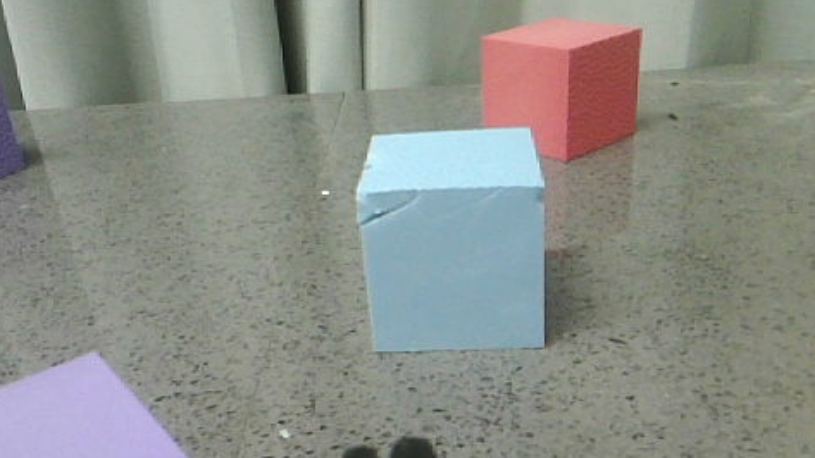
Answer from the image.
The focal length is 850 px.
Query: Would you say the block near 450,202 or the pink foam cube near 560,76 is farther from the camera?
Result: pink foam cube
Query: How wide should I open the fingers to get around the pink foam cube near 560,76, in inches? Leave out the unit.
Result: 3
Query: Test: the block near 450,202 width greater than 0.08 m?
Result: no
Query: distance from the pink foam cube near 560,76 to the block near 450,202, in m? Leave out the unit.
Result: 0.20
